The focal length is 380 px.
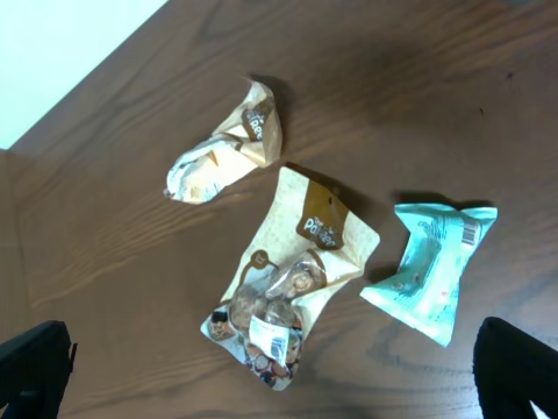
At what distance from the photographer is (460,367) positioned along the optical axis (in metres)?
0.359

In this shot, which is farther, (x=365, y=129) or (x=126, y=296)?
(x=126, y=296)

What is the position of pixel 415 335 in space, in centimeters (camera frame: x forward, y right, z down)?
(37.7, 13.2, 12.3)

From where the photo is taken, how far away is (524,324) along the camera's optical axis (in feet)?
1.121

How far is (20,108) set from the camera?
0.662m

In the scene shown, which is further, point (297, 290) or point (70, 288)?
point (70, 288)

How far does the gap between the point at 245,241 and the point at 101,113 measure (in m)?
0.360

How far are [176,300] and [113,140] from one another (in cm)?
28.5

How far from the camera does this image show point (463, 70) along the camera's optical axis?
1.249 ft

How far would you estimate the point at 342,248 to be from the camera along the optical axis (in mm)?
386

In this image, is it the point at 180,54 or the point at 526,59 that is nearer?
the point at 526,59

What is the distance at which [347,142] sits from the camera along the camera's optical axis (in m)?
0.425

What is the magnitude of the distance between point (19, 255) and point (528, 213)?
0.801 metres

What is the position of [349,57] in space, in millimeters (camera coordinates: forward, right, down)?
(433, 78, -171)

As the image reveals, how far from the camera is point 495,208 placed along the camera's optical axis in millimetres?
348

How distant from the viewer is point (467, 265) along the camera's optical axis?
0.364 m

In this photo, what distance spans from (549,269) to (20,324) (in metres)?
0.773

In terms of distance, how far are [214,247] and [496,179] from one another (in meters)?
0.321

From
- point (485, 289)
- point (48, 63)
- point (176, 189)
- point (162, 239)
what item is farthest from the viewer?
point (48, 63)

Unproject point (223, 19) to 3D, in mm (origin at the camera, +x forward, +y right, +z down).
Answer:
(518, -77, -264)

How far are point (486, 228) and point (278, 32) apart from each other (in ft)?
1.085

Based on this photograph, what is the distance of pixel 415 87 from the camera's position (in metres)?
0.398

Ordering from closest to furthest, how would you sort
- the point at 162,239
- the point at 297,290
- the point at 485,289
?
the point at 485,289 → the point at 297,290 → the point at 162,239
